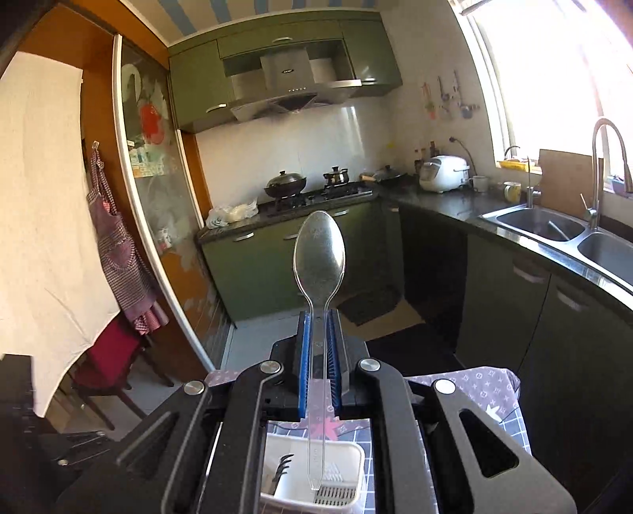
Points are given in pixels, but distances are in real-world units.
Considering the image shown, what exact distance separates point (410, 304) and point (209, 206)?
68.10 inches

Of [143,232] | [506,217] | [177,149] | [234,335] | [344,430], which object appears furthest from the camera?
[234,335]

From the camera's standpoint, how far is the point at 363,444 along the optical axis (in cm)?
27.5

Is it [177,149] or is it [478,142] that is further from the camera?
[177,149]

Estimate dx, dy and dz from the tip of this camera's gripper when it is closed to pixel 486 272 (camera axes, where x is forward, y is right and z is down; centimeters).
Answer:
(58.6, 61.2, 0.5)

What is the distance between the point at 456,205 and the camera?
97.9 centimetres

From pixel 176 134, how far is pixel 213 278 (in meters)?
1.12

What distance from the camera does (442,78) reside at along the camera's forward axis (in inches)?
43.44

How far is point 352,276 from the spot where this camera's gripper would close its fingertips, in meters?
1.70

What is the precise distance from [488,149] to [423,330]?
3.834 ft

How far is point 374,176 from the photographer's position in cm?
171.1

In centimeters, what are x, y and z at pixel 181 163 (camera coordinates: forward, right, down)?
(148.5, -96.7, -71.3)

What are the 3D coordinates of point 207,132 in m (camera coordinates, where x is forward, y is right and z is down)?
(1.730, -0.910, -1.099)

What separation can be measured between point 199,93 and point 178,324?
1.55 meters

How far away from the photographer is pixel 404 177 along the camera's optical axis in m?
1.66

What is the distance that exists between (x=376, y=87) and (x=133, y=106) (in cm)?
168.9

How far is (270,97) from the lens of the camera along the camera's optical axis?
1353 millimetres

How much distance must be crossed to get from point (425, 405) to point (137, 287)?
1278mm

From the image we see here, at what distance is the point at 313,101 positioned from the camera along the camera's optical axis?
1.63m

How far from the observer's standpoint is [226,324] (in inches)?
67.13

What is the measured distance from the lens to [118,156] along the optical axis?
30.53 inches

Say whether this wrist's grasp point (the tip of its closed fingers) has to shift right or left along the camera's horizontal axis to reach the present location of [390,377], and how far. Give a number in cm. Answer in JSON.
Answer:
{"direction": "right", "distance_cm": 2.4}

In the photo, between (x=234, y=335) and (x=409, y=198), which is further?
(x=234, y=335)

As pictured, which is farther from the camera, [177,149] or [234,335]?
[234,335]

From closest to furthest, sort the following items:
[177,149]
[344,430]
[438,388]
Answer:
[438,388] < [344,430] < [177,149]

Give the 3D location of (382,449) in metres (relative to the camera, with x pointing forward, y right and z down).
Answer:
(0.045, 0.017, 0.047)

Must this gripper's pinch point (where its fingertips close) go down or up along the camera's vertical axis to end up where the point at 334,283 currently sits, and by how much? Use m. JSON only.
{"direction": "up", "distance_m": 0.024}
